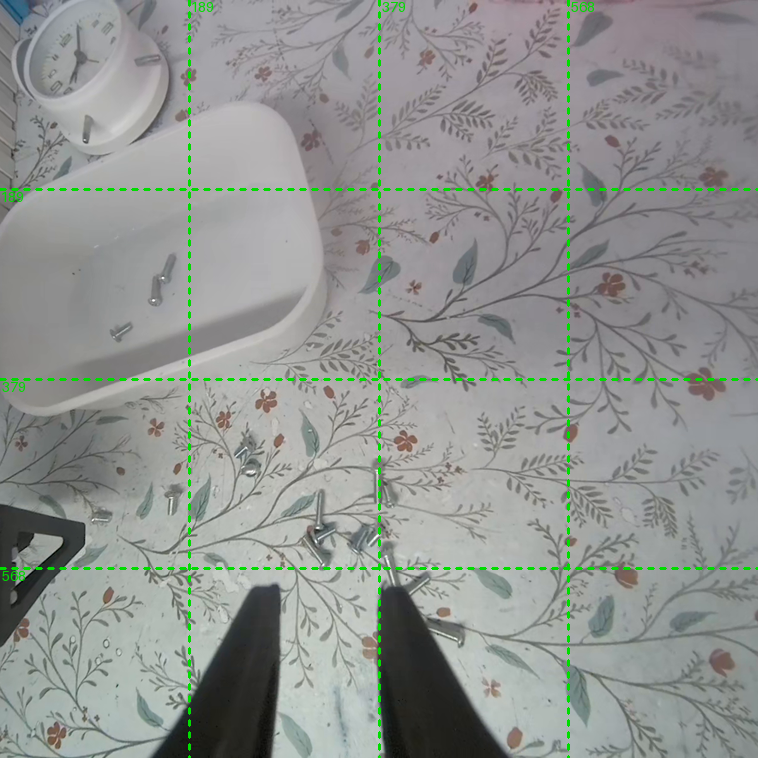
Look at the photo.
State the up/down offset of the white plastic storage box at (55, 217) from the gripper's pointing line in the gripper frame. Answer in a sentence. Jog 4.0 cm up.
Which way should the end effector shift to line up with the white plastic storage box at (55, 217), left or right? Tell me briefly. My answer: left.
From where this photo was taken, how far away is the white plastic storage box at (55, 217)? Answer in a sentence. The white plastic storage box at (55, 217) sits about 33.2 cm away.
